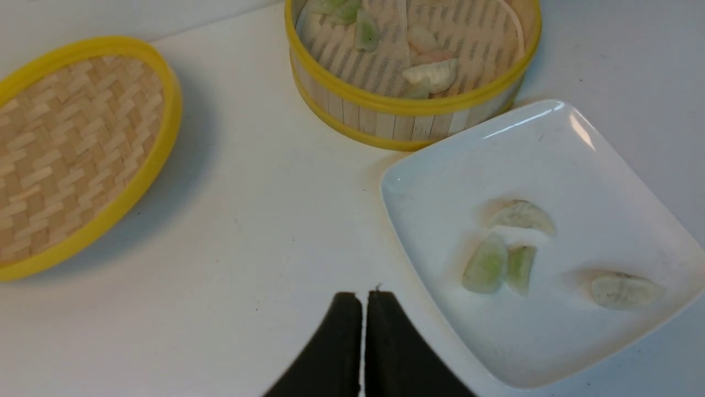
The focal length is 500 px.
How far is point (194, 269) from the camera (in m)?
0.441
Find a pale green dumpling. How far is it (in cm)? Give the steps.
Location: (486, 269)
Opposite edges: (471, 257), (505, 271)
Span in pixels = √((505 - 471)² + (271 - 257)²) = 37 px
True span ≈ 3.2 cm
Depth = focal length · true span / span in pixels = 500 · 3.2 / 37 = 43.2 cm
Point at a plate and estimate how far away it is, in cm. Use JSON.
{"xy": [535, 156], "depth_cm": 50.2}
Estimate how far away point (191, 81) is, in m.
0.541
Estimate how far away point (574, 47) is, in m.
0.580
